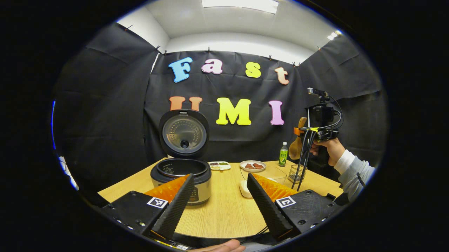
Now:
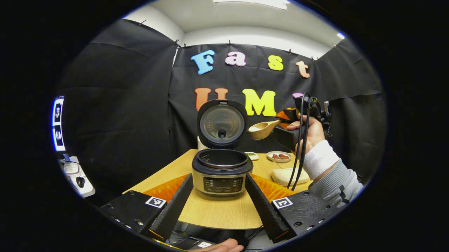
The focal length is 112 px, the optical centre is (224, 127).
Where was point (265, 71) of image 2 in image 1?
[241, 79]
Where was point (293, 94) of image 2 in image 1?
[269, 102]
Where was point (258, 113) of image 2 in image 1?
[232, 122]
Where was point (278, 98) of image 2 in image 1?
[254, 107]
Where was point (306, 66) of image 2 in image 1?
[285, 72]
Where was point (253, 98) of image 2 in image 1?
[228, 106]
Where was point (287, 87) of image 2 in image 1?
[263, 95]
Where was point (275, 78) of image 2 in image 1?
[251, 86]
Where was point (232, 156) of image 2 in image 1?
[192, 166]
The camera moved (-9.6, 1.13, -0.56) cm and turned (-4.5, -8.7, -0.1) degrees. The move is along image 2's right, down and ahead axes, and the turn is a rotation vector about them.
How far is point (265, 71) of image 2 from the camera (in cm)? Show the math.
Same point in image 1: (241, 79)
Lens distortion: too large to triangulate
Depth ≈ 101.3 cm
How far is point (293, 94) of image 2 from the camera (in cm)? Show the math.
Same point in image 1: (269, 102)
Lens distortion: too large to triangulate
Depth ≈ 100.5 cm
